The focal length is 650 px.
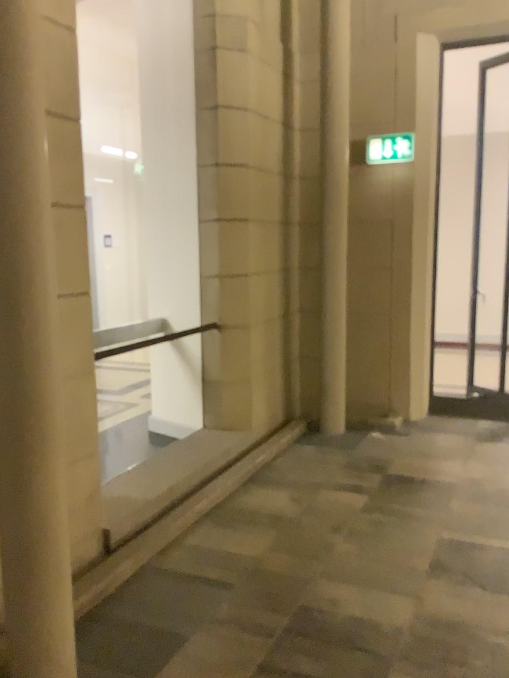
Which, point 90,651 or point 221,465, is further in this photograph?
point 221,465

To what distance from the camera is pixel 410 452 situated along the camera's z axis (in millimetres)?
4684

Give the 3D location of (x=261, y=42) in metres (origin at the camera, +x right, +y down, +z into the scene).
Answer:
(0.05, -2.18, 4.79)

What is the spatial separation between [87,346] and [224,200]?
75.7 inches

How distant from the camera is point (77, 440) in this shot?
312 cm

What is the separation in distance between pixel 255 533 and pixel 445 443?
2.05 meters

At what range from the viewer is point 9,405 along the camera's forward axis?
6.56ft

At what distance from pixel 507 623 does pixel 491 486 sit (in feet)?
4.93

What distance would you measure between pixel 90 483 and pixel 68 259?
1.19 meters

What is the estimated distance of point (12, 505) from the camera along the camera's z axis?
6.69ft

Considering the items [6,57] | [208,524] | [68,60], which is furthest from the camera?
[208,524]

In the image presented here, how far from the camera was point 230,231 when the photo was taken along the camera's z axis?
4.80m

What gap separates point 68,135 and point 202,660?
225 cm

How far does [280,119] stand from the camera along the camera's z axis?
16.4 ft

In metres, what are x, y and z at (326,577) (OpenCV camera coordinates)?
(0.33, 1.09, 2.98)

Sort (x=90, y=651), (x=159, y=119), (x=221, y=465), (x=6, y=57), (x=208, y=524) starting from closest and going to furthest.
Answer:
(x=6, y=57) < (x=90, y=651) < (x=208, y=524) < (x=221, y=465) < (x=159, y=119)

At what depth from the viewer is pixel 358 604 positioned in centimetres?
275

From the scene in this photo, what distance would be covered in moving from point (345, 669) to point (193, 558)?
104 centimetres

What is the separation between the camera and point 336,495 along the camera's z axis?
3907mm

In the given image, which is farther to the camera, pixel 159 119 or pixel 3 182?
pixel 159 119

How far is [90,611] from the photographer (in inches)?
107

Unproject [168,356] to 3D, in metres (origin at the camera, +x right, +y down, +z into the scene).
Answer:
(-0.64, 0.13, 4.84)
